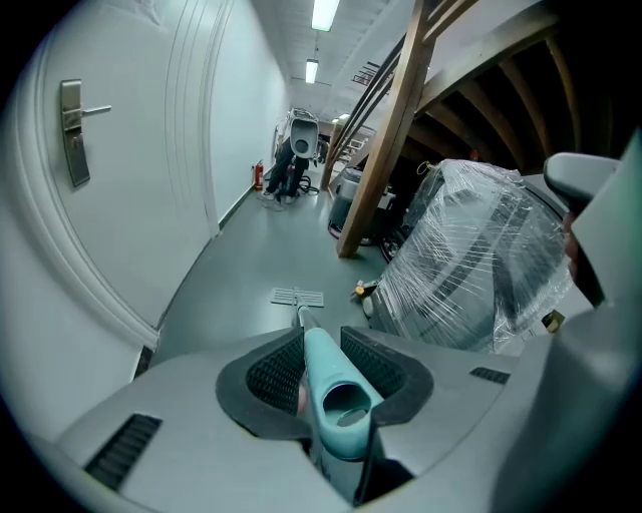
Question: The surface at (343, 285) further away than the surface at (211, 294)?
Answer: yes

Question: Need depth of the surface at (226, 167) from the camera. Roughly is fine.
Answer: 1412 millimetres

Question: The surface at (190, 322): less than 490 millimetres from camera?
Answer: no

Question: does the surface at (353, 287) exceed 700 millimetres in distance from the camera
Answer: yes

